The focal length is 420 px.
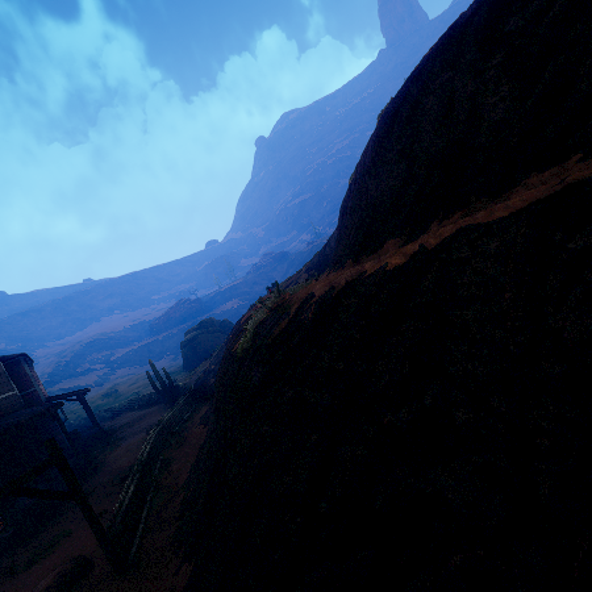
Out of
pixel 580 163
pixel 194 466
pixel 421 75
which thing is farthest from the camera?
pixel 194 466

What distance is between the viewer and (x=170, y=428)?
61.6ft

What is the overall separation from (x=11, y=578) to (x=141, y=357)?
2831 inches

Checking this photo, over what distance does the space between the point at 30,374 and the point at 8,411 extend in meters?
6.28

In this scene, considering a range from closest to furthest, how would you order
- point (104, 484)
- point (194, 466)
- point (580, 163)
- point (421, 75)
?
point (580, 163) < point (421, 75) < point (194, 466) < point (104, 484)

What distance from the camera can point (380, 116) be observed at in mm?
9591

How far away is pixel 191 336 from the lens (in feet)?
190

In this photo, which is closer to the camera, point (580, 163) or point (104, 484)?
point (580, 163)

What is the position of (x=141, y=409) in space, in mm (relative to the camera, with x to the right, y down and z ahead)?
(-12207, 9160, 33355)

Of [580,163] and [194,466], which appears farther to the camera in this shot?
[194,466]

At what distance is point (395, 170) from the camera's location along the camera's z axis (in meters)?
7.75

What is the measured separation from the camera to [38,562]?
1125cm

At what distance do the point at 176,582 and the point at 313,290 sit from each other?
5.37 m

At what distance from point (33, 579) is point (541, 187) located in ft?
44.8

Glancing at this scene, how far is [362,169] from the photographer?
933 centimetres

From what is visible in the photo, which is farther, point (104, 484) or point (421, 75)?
point (104, 484)

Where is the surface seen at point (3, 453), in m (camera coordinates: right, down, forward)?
(-12.27, 6.69, 17.81)

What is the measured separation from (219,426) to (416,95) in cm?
713

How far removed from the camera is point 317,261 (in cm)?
2810

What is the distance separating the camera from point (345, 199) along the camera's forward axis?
1553cm

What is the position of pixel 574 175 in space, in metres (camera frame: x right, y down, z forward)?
(2.59, -1.10, 3.90)

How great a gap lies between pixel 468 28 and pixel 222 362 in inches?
308

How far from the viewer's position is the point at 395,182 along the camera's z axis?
7657 millimetres
